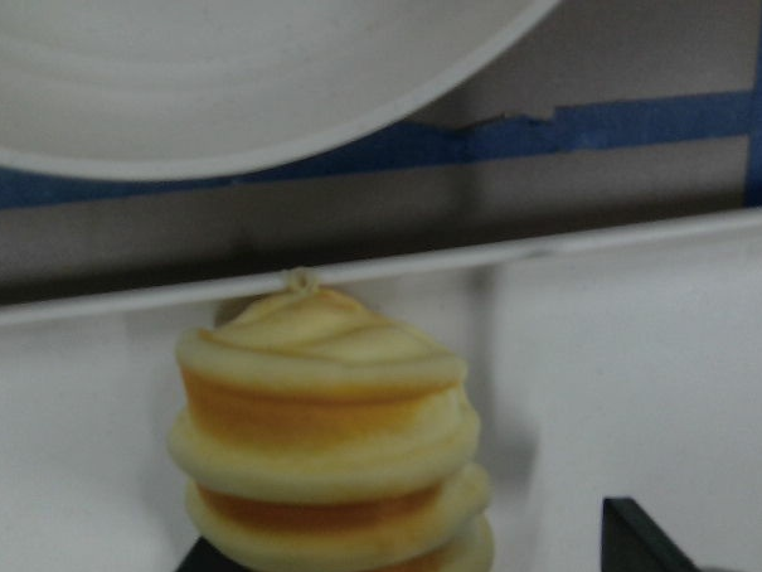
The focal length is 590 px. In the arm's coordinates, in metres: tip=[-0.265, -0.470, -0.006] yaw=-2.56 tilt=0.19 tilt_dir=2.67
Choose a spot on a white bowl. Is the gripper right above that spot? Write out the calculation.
White bowl: pixel (98, 88)
Spot straight below the gripper: (419, 513)
Gap right in the image: about -0.063 m
Gap up in the image: about 0.108 m
Image right, in the arm's axes = (cos(yaw), sin(yaw)) = (cos(-2.56), sin(-2.56)) = (-0.836, -0.549)
Image up, in the arm's axes = (-sin(yaw), cos(yaw)) = (0.549, -0.836)
Move = gap right * image right + gap up * image up = -0.063 * (-0.836, -0.549) + 0.108 * (0.549, -0.836) = (0.112, -0.056) m
Goal = tip + move = (-0.265, -0.470) + (0.112, -0.056) = (-0.153, -0.526) m
Length of the move = sqrt(0.112^2 + (-0.056)^2) = 0.125 m
Lined up (within 0.02 m)? 0.125 >= 0.02, so no
